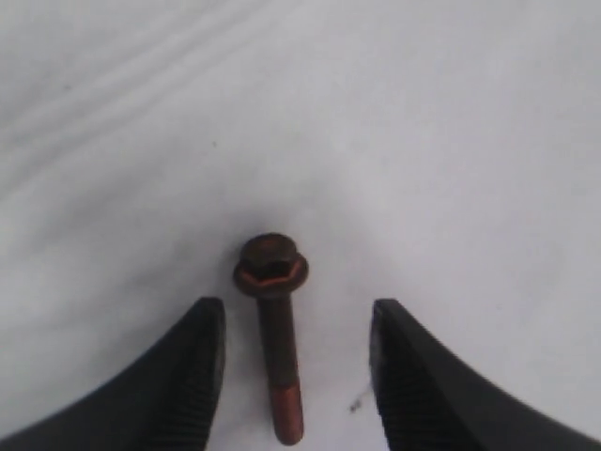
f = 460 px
- depth at the point at (578, 186) (inches): 8.6
- spatial distance the point at (324, 308) to the point at (51, 217) (inches): 3.6
- depth to the rusty bolt seen at (280, 349) (inches): 5.5
- the point at (324, 308) distance from viewpoint (inches): 6.3
- camera-to-point at (226, 170) distance (inches): 5.0
- estimated depth of the point at (247, 175) (inches): 5.2
- camera-to-point at (431, 263) distance (inches): 7.2
- the point at (51, 217) depth (from camera) (inches): 4.3
